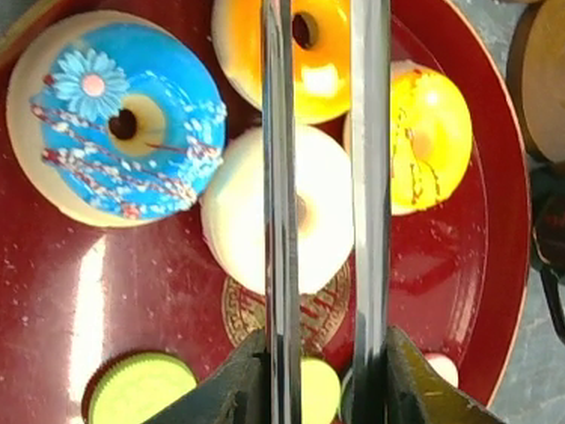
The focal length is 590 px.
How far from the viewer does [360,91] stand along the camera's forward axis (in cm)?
12.7

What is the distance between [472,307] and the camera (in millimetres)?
346

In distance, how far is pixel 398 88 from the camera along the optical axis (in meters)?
0.256

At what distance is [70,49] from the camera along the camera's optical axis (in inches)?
7.20

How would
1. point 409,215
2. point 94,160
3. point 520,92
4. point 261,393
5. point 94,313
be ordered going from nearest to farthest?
1. point 261,393
2. point 94,160
3. point 94,313
4. point 409,215
5. point 520,92

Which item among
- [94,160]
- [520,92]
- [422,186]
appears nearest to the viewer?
[94,160]

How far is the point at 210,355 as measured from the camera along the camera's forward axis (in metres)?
0.255

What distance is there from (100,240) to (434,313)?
19.1 cm

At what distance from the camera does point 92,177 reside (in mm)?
189

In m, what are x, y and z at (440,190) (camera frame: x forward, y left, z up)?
(0.273, -0.074, 0.010)

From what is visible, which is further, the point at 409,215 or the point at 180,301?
the point at 409,215

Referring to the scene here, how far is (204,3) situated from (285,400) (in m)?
0.175

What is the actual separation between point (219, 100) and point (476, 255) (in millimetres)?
199

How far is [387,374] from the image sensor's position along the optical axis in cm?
11.1

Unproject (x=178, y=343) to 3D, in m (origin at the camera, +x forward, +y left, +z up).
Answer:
(0.246, 0.043, -0.055)

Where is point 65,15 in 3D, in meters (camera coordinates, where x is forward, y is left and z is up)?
(0.197, 0.067, 0.061)

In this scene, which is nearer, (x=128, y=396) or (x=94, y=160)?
(x=94, y=160)

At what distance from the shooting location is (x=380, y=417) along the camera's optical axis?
0.088 metres

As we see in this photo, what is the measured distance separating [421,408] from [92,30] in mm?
151

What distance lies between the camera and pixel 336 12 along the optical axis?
22.9 cm

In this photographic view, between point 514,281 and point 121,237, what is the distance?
0.741 feet

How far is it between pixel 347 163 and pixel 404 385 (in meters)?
0.152

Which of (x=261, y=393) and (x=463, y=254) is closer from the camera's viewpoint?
(x=261, y=393)
